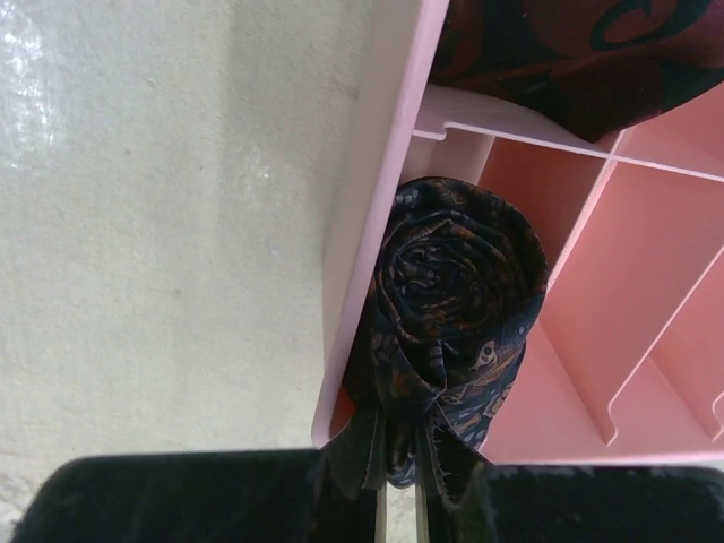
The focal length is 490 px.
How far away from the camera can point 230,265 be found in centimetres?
21.0

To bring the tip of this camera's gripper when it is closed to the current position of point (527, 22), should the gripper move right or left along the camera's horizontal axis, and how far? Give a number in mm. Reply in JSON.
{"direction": "right", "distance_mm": 23}

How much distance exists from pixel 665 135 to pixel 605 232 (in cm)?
5.8

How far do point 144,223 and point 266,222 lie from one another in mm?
45

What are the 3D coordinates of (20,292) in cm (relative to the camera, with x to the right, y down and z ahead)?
(-13.3, 0.8, 20.4)

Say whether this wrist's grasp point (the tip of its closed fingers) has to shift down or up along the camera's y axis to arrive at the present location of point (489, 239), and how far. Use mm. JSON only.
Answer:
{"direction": "up", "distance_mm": 47}

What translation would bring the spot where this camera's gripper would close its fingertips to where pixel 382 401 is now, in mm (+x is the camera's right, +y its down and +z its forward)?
(-7, -6, -23)

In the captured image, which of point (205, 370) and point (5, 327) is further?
point (205, 370)

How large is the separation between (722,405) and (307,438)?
8.64 inches

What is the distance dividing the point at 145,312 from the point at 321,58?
12.9 centimetres

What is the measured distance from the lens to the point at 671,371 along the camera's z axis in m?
0.224

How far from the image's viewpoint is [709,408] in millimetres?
204

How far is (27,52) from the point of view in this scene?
0.511 ft

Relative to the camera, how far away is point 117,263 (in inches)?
7.96

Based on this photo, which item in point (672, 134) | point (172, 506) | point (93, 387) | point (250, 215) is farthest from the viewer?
point (93, 387)

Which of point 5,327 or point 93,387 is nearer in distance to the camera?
point 5,327

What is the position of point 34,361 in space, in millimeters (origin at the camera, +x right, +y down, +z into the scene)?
(-142, 39, 226)

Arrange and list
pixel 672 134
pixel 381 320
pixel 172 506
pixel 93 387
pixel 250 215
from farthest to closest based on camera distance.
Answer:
pixel 93 387 > pixel 250 215 > pixel 672 134 > pixel 381 320 > pixel 172 506

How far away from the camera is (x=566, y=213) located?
0.474ft

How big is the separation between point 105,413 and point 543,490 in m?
0.265

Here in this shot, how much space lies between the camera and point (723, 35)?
0.303ft

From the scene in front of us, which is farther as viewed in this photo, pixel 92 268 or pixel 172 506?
pixel 92 268

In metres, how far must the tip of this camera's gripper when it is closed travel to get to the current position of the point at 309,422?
0.148

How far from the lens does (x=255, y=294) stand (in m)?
0.221

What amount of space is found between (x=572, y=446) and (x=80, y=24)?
222mm

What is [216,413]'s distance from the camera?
26.3 cm

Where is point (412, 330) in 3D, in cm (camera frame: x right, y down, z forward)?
(1.3, 1.5, 12.5)
